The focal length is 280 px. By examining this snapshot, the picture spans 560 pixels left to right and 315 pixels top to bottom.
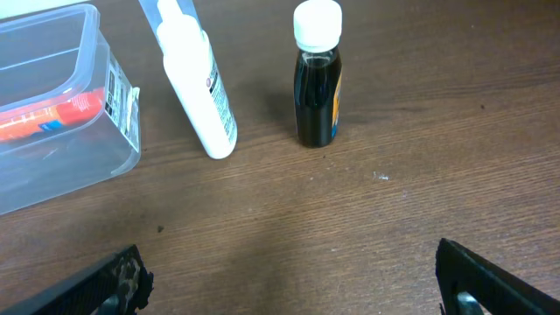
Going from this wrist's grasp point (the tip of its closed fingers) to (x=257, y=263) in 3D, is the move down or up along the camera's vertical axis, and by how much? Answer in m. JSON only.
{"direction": "down", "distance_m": 0.040}

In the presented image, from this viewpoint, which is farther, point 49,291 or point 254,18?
point 254,18

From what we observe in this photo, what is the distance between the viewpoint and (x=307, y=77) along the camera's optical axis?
19.8 centimetres

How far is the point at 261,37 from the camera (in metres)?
0.366

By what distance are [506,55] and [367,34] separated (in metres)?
0.144

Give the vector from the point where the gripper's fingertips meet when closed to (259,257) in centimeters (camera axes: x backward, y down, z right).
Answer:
(-10.6, 3.7, -1.3)

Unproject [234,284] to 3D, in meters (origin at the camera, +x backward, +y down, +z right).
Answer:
(-0.192, 0.087, -0.029)

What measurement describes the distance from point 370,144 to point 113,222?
0.739 feet

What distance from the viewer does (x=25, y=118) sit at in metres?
0.183

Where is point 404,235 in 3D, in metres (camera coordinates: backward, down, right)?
(-0.197, 0.055, 0.089)

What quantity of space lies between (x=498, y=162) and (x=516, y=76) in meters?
0.113

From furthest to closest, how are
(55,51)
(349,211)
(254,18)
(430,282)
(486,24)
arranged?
1. (254,18)
2. (486,24)
3. (55,51)
4. (349,211)
5. (430,282)

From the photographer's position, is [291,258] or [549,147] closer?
[291,258]

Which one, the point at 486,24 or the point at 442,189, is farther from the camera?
the point at 486,24

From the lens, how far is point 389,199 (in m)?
0.214

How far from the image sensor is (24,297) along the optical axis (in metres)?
0.203

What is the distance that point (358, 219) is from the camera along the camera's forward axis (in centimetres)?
20.8

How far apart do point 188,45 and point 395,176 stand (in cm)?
17.9

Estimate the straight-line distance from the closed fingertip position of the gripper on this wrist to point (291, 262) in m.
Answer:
0.108

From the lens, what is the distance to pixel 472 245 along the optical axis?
0.188 metres

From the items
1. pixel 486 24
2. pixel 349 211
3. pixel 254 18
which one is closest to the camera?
pixel 349 211

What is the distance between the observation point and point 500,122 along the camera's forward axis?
0.243 m

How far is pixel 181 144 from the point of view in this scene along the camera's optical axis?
0.272 meters

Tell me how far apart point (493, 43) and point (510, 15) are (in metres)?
0.064

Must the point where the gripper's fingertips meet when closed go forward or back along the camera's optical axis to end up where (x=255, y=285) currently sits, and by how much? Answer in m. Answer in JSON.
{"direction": "forward", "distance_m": 0.095}

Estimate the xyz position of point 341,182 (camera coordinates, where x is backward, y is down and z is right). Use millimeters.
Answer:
(-228, 21, 51)

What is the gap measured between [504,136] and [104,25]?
1.757 ft
